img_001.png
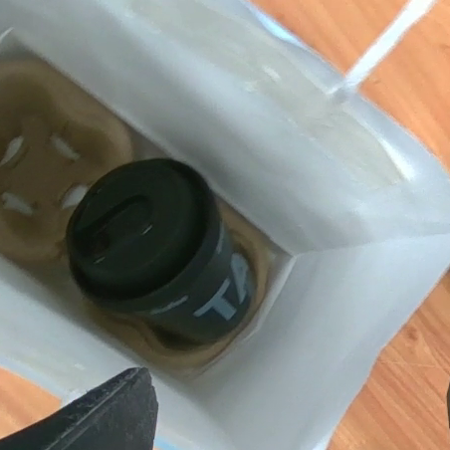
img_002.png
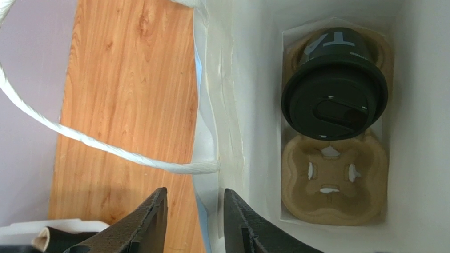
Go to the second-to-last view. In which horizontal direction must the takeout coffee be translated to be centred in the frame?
Right.
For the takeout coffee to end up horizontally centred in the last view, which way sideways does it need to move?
Left.
